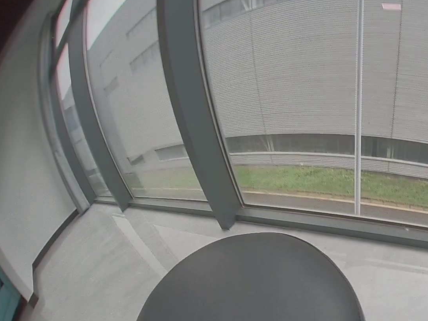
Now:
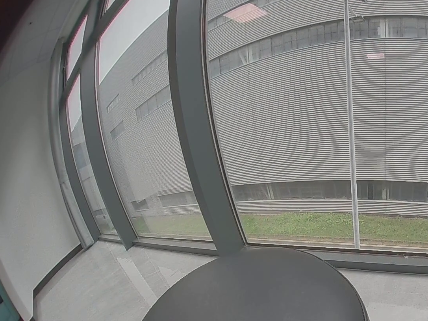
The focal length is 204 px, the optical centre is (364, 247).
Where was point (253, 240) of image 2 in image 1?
[251, 198]
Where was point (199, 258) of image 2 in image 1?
[195, 219]
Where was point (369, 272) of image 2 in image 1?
[368, 241]
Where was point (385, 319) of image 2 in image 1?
[381, 293]
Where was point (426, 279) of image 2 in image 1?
[425, 254]
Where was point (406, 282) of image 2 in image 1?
[405, 256]
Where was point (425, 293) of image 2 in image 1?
[423, 268]
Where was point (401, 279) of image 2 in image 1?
[400, 252]
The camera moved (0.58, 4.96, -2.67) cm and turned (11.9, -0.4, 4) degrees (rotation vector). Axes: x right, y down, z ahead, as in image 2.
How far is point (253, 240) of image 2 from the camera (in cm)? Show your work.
In image 1: (251, 198)
Lens distortion: too large to triangulate
Depth ≈ 105.6 cm
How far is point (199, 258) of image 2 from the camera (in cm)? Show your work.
In image 1: (195, 219)
Lens distortion: too large to triangulate
Depth ≈ 104.0 cm
